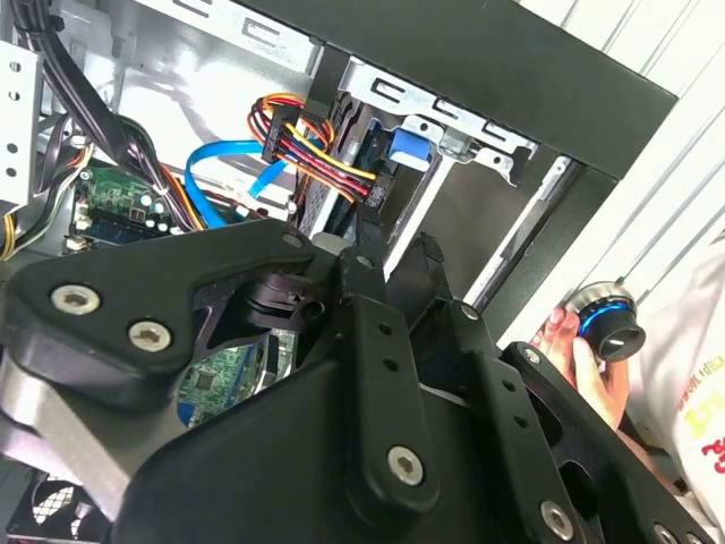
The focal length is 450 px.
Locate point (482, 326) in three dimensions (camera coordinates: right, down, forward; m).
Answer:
(0.032, 0.015, 0.118)

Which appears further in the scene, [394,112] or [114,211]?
[114,211]

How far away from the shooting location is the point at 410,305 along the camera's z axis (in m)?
0.134

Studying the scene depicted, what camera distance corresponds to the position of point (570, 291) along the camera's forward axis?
0.444 meters

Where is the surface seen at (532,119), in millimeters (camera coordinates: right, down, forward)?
(65, -56, 168)

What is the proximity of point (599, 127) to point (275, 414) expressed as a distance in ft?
0.543

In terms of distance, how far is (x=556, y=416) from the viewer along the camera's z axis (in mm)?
102

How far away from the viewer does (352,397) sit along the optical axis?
0.241ft

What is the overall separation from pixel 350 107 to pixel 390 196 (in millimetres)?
66

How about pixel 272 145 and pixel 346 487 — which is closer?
pixel 346 487

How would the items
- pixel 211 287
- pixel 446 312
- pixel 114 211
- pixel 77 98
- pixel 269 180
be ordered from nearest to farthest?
pixel 211 287 < pixel 446 312 < pixel 77 98 < pixel 269 180 < pixel 114 211

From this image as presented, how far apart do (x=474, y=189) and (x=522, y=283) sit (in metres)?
0.094

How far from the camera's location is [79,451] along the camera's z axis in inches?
2.49

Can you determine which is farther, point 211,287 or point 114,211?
point 114,211

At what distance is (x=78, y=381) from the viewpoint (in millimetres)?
63

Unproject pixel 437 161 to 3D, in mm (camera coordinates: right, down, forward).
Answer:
(34, -47, 197)

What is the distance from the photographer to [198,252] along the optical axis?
89 mm

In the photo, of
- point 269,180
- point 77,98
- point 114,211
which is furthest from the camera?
point 114,211

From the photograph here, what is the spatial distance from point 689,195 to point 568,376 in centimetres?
19.7

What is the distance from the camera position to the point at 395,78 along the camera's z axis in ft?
0.519

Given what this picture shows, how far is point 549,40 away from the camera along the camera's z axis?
0.154 m

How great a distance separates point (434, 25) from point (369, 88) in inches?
1.16

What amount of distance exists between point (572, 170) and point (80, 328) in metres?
0.183
